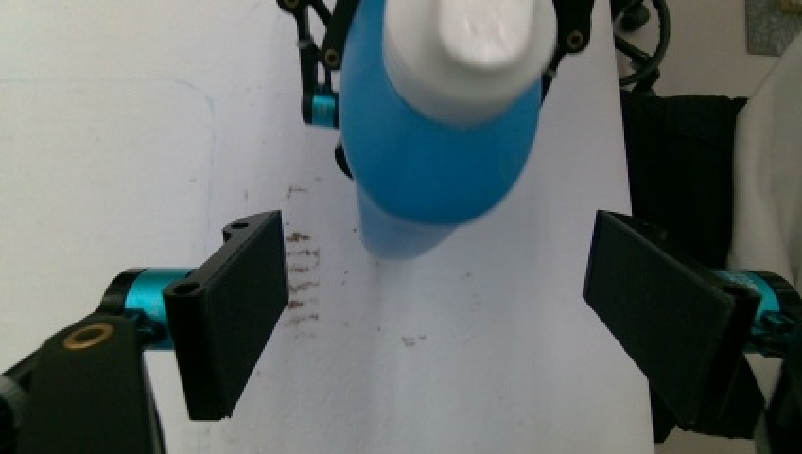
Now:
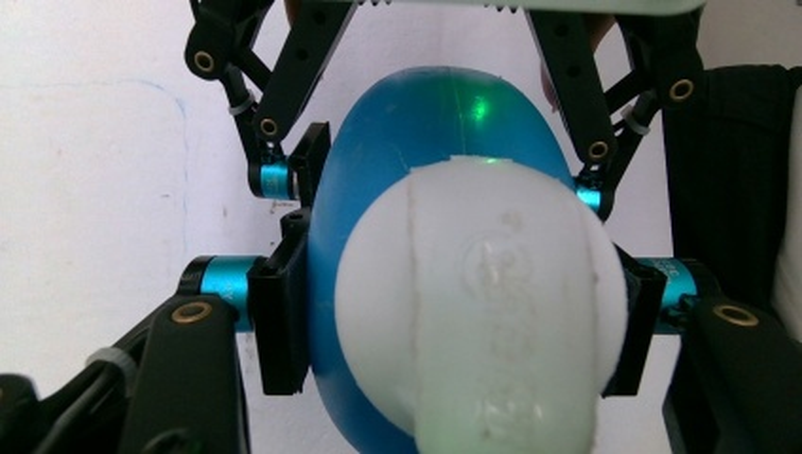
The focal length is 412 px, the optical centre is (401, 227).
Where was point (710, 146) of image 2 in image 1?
[668, 160]
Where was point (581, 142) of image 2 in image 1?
moved
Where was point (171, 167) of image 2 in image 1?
[199, 155]
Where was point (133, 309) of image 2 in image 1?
hidden
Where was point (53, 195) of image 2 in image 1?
[90, 176]
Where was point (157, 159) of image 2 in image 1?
[187, 148]
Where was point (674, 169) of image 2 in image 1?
[638, 179]
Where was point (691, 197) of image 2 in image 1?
[653, 204]
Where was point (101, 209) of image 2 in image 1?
[133, 189]
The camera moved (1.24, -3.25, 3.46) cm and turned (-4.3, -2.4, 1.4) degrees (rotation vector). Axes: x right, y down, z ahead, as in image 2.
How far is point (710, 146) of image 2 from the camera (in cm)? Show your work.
In image 1: (668, 160)
Lens distortion: small
With the camera's turn undone = (668, 160) rotated by (4.3, 2.4, -1.4) degrees = (696, 118)
Shift in y = 118 - 146 = -28 px
Pixels from centre = 118 - 227 = -109 px
Depth = (focal length * move down - pixels from centre * move ahead) / shift = (412 * (-3.25) - (-109) * 3.46) / (-28) = (-1339 - (-377.14)) / (-28) = -961.86 / (-28) = 34.4 cm
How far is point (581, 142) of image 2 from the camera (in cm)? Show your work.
In image 1: it moved, so can't triangulate
Estimated depth ≈ 12.9 cm
